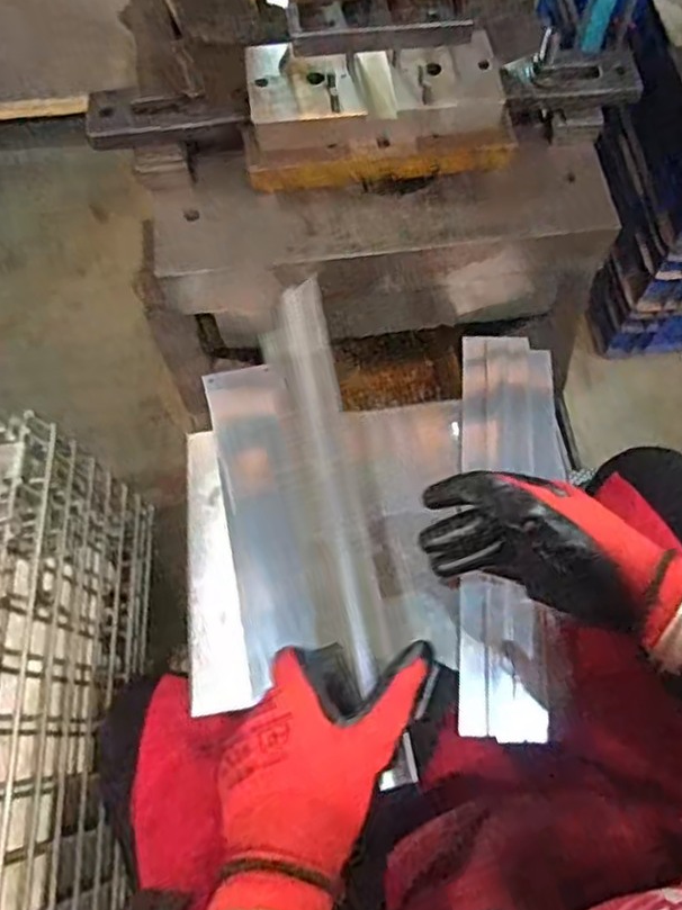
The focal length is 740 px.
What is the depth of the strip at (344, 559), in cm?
47.2
